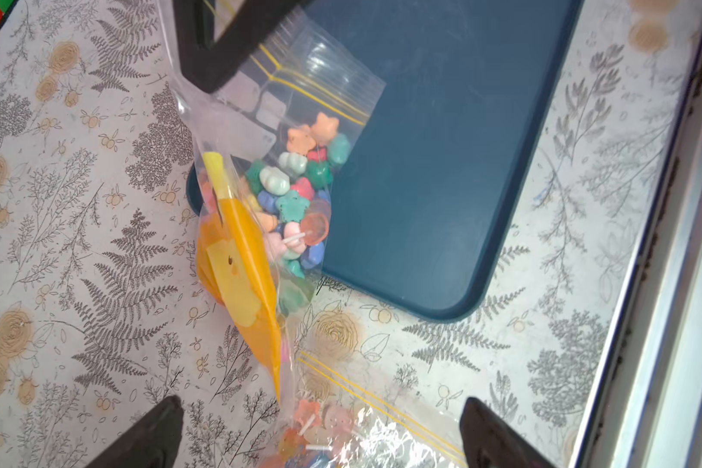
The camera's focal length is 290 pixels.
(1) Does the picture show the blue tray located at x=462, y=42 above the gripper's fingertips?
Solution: yes
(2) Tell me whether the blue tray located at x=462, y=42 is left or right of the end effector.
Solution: right
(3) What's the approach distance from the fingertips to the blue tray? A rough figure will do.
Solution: 0.24 m
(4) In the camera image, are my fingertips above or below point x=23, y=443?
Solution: above
